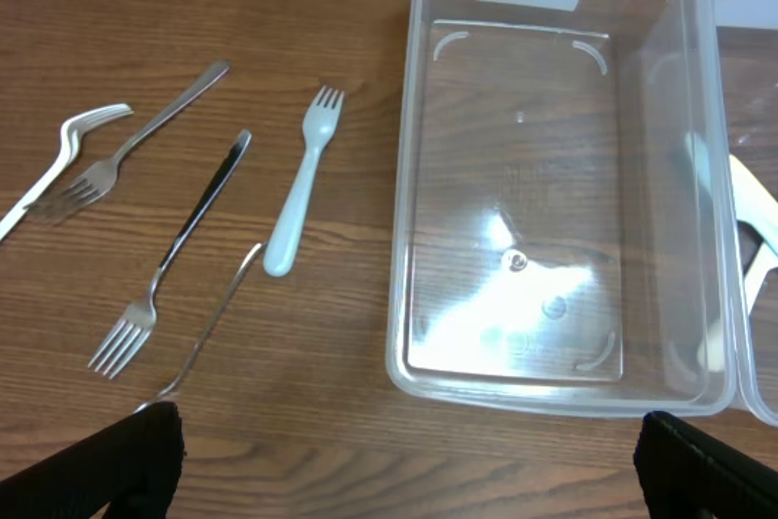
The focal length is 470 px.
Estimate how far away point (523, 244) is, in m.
0.359
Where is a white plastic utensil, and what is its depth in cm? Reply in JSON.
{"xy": [38, 188], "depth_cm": 34.9}
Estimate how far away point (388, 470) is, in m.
0.318
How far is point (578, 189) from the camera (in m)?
0.370
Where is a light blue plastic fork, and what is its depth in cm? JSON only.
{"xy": [303, 179], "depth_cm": 36.0}
